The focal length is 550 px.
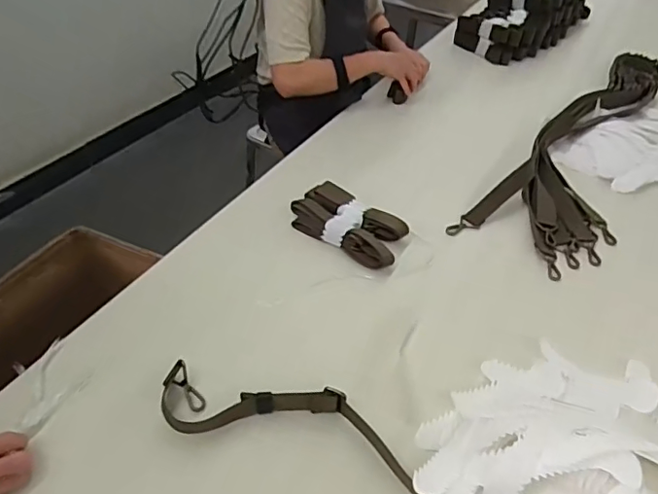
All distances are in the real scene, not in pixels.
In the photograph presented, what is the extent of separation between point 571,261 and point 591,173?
30.0 cm

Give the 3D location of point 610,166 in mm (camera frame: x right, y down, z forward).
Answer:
(589, -166, 1117)

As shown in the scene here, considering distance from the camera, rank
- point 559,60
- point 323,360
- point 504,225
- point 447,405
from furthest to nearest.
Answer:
1. point 559,60
2. point 504,225
3. point 323,360
4. point 447,405

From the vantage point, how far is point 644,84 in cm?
142.0

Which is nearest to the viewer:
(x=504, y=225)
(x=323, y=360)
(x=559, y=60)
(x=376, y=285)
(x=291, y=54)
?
(x=323, y=360)

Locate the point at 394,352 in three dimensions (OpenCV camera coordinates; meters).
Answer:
(0.093, 0.149, 0.758)

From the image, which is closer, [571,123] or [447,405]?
[447,405]

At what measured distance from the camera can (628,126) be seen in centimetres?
124.7

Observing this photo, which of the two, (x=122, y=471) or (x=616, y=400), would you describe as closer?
(x=122, y=471)

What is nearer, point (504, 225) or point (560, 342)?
point (560, 342)

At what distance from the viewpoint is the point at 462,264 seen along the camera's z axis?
0.900 m

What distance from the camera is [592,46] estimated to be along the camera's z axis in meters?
1.712

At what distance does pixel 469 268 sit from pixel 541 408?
277 millimetres

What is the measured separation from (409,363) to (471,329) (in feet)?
0.368

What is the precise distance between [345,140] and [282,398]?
673 mm

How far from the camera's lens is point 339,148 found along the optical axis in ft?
3.792

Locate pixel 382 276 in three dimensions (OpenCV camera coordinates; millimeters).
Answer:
(87, 48, 863)

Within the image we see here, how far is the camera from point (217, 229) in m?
0.906

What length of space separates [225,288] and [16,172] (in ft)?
6.091

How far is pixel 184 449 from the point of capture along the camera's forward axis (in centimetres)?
63.0

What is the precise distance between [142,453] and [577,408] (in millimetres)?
530

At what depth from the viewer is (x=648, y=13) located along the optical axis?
2062 mm

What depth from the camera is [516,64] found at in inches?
61.36
